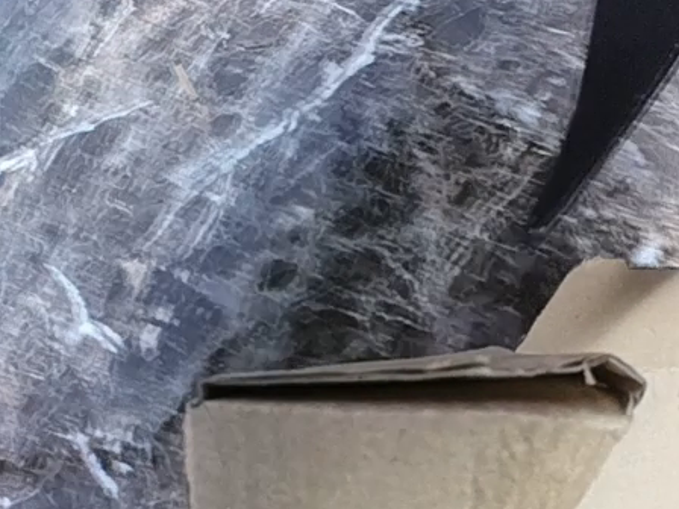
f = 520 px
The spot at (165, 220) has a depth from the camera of 0.25 m.
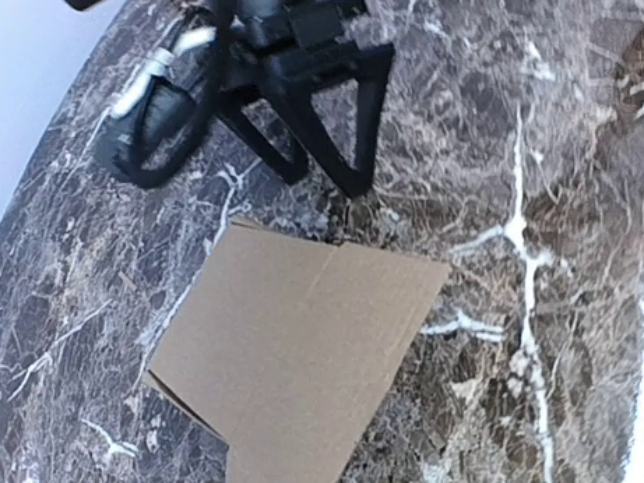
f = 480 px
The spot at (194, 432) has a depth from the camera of 0.31 m.
